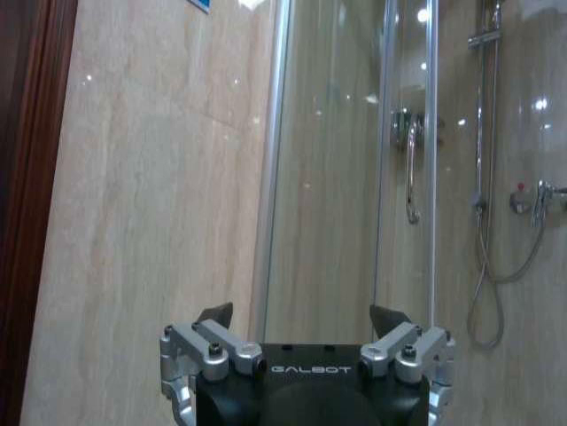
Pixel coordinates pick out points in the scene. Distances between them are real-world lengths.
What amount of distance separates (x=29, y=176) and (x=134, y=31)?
1.035ft

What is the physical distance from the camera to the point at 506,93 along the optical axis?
3.879 feet

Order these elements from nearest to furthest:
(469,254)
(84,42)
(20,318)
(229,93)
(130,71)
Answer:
(20,318) < (84,42) < (130,71) < (229,93) < (469,254)

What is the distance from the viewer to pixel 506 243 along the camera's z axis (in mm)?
1117

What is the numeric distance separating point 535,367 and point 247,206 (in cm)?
107.2

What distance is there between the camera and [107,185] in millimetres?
616

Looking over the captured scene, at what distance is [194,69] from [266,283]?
47.4cm

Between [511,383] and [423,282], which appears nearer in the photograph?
[423,282]

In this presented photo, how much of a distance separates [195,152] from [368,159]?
0.432 metres

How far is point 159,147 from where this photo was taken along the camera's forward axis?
0.687 m

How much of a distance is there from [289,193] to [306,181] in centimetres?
6.5

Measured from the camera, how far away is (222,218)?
2.613 ft

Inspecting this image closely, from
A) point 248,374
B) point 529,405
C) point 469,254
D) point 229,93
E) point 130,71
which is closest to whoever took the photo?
point 248,374

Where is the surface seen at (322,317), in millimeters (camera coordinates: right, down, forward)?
(84, 179, 694)

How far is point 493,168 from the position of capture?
1.178 meters

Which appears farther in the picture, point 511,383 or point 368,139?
point 511,383

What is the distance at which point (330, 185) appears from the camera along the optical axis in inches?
28.90

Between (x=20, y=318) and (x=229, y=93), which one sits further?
(x=229, y=93)

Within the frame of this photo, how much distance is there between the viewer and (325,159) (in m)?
0.760

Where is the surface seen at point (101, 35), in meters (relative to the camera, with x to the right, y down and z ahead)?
(-0.397, -0.289, 0.613)

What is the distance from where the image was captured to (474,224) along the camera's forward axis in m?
1.195

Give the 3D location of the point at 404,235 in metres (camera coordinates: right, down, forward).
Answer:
(0.239, 0.028, 0.594)

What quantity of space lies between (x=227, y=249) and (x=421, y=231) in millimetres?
493
